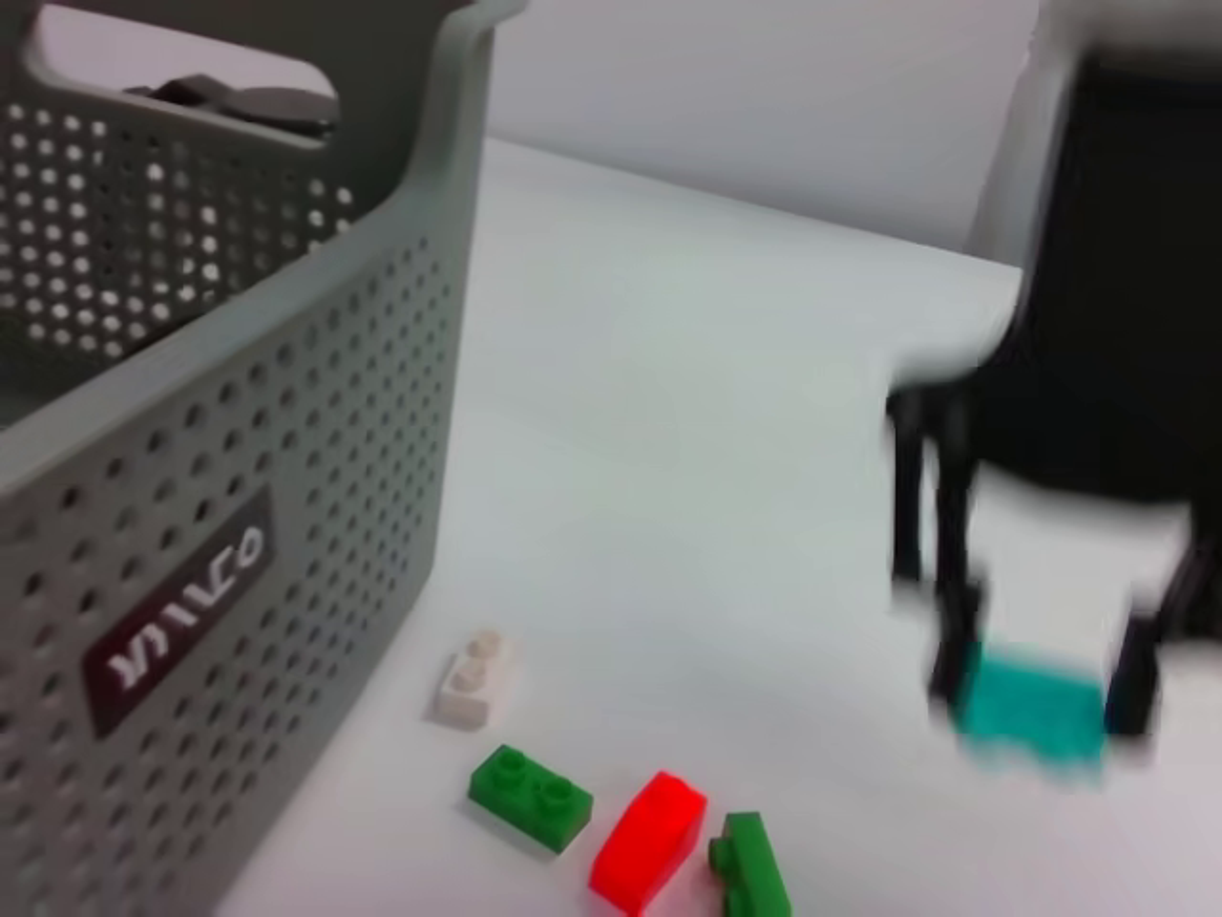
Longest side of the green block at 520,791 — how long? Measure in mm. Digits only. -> 32
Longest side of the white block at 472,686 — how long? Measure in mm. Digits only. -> 32
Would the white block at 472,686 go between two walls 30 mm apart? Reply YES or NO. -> YES
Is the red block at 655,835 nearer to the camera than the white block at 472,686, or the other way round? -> red block
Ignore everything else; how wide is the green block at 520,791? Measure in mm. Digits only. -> 16
